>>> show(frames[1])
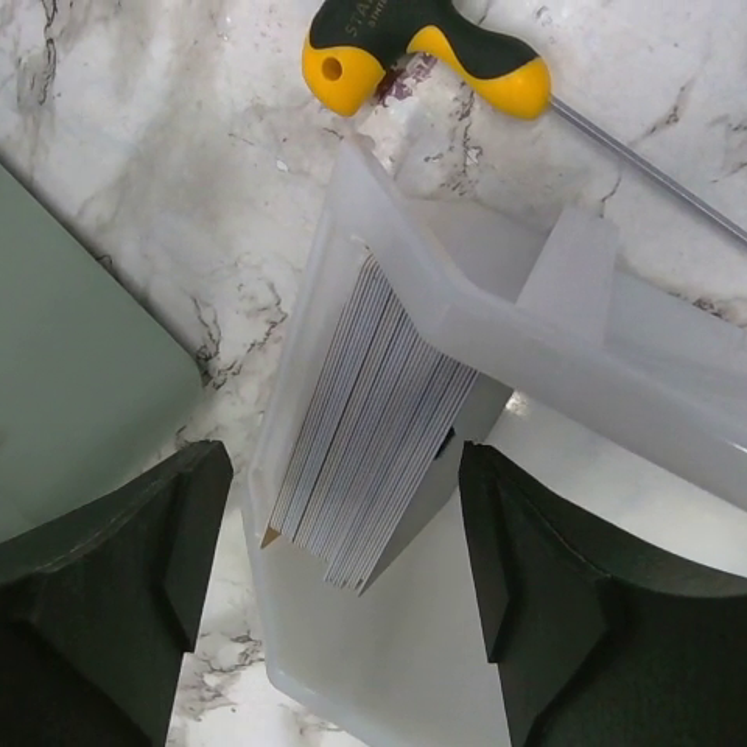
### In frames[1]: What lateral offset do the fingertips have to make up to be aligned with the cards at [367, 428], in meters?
The TCP must translate sideways to align with the cards at [367, 428], by 0.006 metres to the right.

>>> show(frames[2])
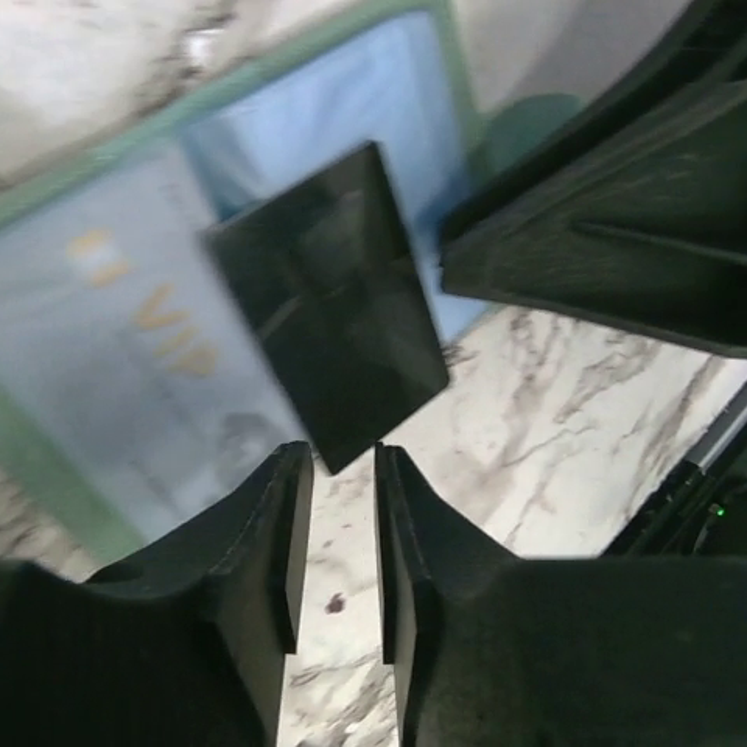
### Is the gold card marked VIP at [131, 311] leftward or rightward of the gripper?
With the gripper as reference, the gold card marked VIP at [131, 311] sits to the left.

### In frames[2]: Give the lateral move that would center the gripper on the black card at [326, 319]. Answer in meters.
The left/right displacement of the black card at [326, 319] relative to the tool tip is 0.005 metres to the left.

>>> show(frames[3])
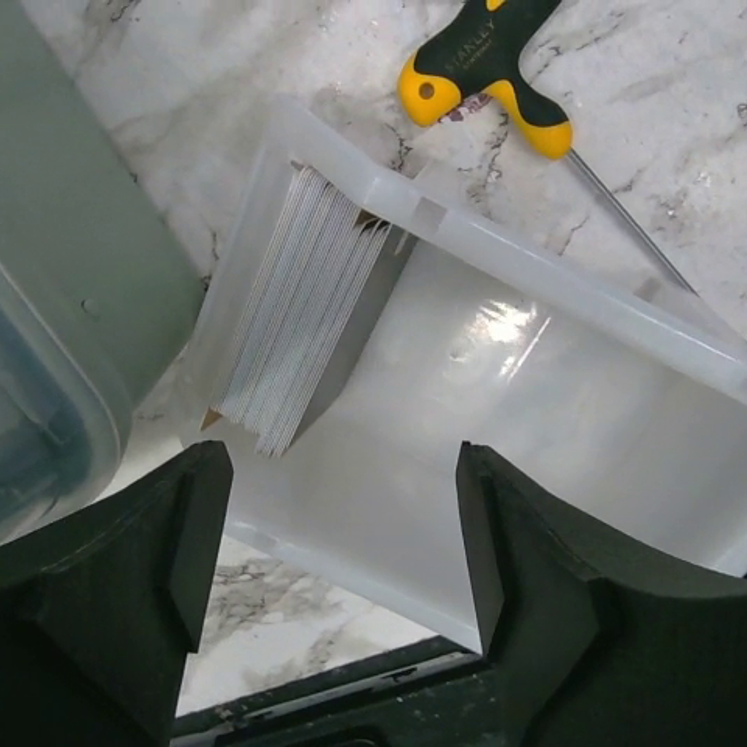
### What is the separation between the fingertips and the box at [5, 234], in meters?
The box at [5, 234] lies roughly 0.093 metres from the fingertips.

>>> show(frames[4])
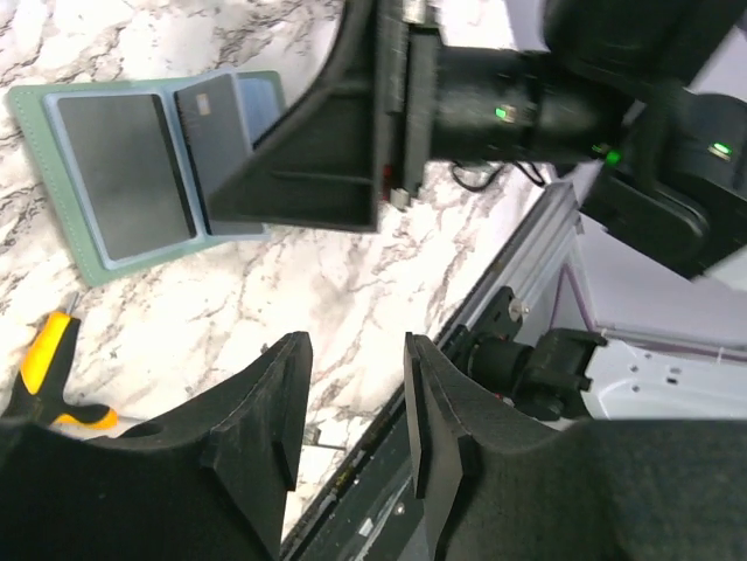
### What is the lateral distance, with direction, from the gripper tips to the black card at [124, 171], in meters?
The lateral move that lines the hand up with the black card at [124, 171] is 0.136 metres to the left.

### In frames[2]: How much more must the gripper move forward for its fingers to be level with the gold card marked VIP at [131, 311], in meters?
The axial distance from the jaws to the gold card marked VIP at [131, 311] is 0.028 metres.

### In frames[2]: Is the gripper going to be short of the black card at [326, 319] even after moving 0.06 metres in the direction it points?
No

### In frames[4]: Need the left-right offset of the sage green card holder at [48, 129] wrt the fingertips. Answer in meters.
The side-to-side move that centers the gripper on the sage green card holder at [48, 129] is 0.165 metres to the left.

